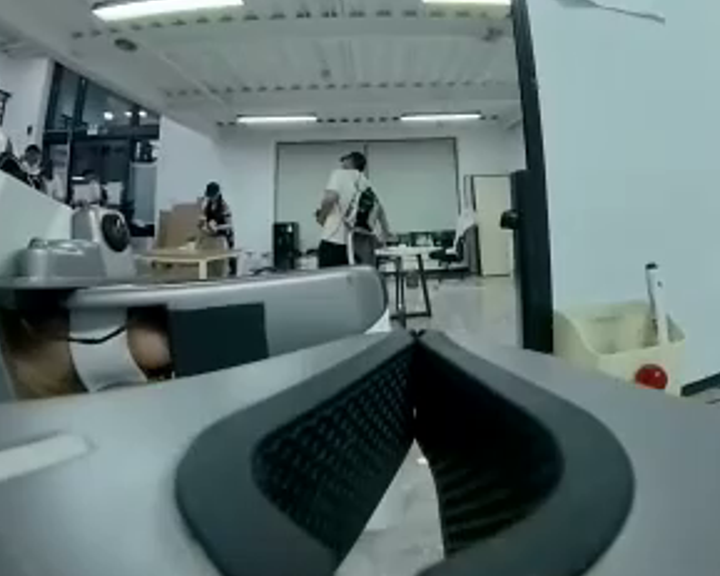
whiteboard pixel: (701,153)
Euclidean distance the bin at (604,337) to the spot at (482,233): 378.3 cm.
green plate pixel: Not found.
camera-to-spot at (384,6) distance: 211.5 cm.
